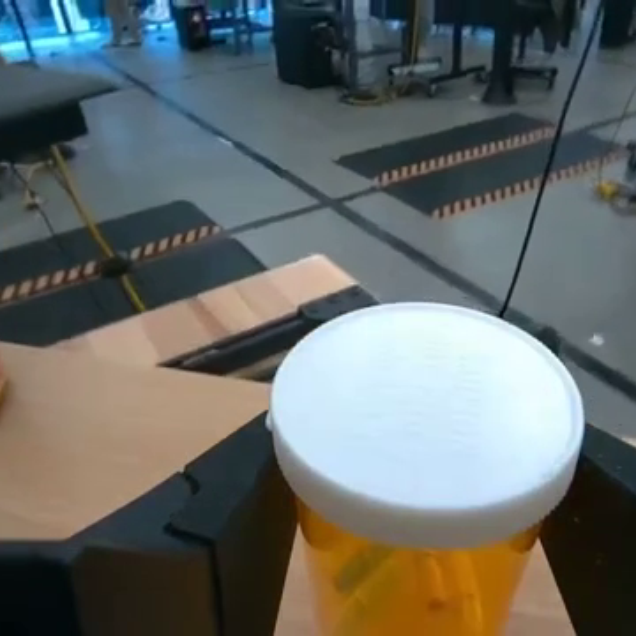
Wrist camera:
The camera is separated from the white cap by 82 millimetres.
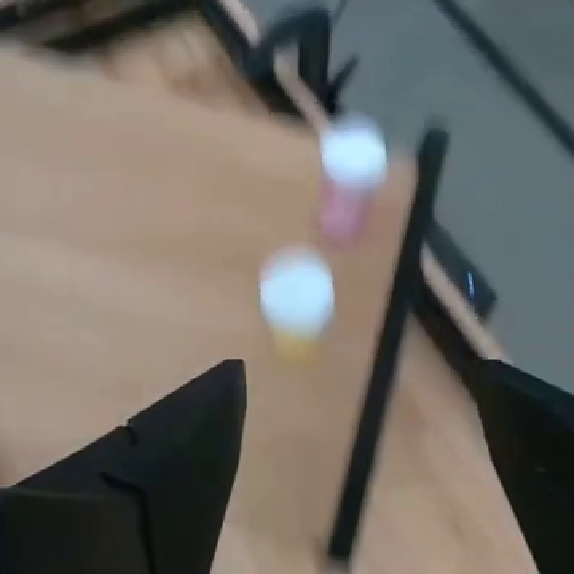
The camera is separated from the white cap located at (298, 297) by 181 millimetres.
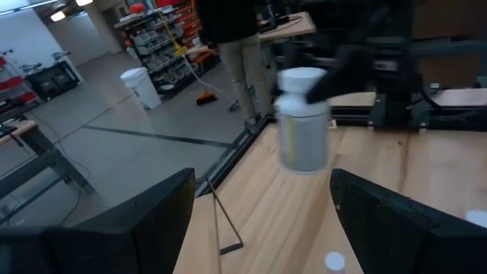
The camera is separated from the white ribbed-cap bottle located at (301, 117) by 281 millimetres.
